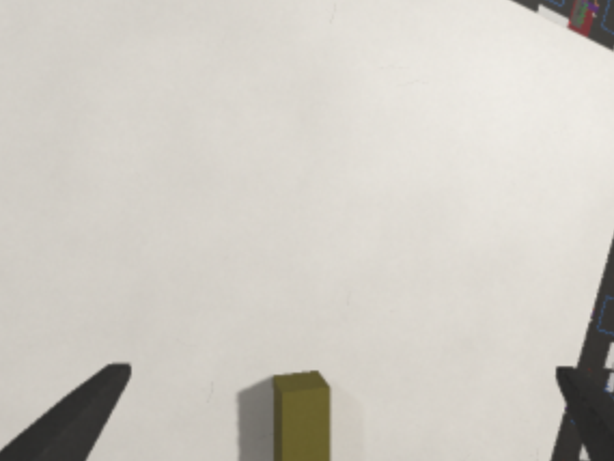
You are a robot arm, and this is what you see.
The estimated depth of the block seen at (302, 431) from the camera is 0.347 m.
The spot at pixel (472, 287) lies at roughly 0.400 m from the camera.
The estimated depth of the spot at pixel (238, 388) from the camera is 0.367 m.
The spot at pixel (238, 388) lies at a distance from the block seen at (302, 431) of about 0.050 m.
The spot at pixel (496, 42) appears at a camera distance of 0.386 m.
